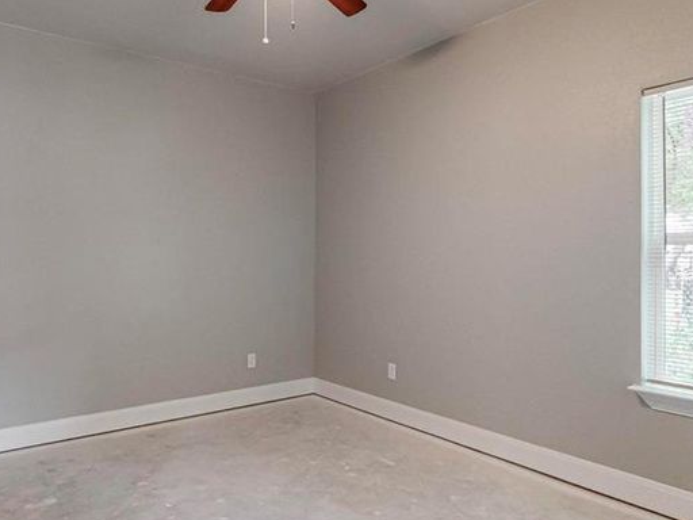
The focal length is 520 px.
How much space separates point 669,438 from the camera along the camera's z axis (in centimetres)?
264

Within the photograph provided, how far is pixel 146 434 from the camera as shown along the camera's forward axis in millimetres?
3486

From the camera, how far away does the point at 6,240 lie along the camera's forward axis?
10.2 ft

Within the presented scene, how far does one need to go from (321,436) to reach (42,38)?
129 inches

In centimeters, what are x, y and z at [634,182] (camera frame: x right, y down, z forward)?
(142, -39, 277)

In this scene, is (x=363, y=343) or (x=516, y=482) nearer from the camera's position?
(x=516, y=482)

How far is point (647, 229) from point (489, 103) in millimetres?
1215

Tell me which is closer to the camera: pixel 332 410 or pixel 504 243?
pixel 504 243

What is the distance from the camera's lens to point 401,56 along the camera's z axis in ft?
12.8

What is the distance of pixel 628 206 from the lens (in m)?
2.79

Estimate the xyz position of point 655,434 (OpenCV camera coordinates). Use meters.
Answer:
(1.46, 0.83, 2.68)

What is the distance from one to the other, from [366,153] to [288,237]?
1.00m

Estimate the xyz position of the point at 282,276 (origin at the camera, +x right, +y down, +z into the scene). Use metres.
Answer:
(-0.59, 0.15, 4.52)

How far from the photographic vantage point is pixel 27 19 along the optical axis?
3.02 m

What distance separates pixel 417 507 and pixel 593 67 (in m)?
2.46

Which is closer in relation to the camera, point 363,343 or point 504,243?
point 504,243

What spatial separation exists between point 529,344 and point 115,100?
319cm

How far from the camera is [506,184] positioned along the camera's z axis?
331 cm

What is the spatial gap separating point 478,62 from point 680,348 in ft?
6.58

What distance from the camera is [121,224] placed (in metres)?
3.58

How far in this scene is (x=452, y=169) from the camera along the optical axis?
362 centimetres
